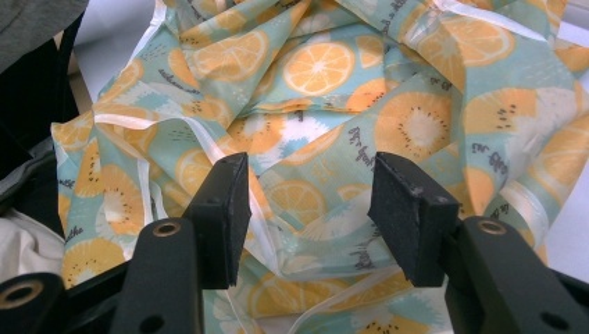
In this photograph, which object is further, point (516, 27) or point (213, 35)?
point (213, 35)

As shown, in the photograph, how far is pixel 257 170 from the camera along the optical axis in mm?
177

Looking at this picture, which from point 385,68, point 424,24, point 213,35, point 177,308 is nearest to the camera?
point 177,308

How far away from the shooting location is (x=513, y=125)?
10.2 cm

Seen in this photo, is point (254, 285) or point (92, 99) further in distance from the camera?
point (92, 99)

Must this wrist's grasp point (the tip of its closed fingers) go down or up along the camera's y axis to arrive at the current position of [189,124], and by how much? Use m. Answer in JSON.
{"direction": "up", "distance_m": 0.022}

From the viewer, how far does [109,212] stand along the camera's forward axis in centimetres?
13.4

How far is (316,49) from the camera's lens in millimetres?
216

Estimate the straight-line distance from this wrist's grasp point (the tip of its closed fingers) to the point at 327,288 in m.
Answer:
0.044

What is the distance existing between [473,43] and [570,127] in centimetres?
4.9

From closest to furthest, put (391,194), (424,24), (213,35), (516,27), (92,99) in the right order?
(391,194) → (516,27) → (424,24) → (213,35) → (92,99)

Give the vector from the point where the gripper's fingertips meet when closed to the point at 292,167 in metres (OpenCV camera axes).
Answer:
(-0.010, -0.006, 0.046)

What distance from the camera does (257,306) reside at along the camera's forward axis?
0.133m

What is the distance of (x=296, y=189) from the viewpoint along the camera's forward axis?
0.154 metres

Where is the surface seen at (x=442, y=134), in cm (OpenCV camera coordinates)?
(7.1, -1.5, 14.4)

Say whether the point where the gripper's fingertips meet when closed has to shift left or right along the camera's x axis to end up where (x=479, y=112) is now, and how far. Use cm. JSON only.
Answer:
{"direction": "right", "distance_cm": 5.7}

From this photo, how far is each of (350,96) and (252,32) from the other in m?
0.082

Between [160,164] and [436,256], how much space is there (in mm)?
108

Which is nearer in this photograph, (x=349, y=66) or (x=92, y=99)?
(x=349, y=66)

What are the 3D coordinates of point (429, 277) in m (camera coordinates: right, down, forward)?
(0.035, 0.028, 0.076)

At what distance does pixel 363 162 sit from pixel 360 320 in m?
0.071

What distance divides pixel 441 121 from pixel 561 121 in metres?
0.048

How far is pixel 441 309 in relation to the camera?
0.390 ft

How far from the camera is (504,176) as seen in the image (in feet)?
0.329

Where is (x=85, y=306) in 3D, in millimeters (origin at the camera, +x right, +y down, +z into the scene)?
(-42, 28, 61)

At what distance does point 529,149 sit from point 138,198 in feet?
0.507

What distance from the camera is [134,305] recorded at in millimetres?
49
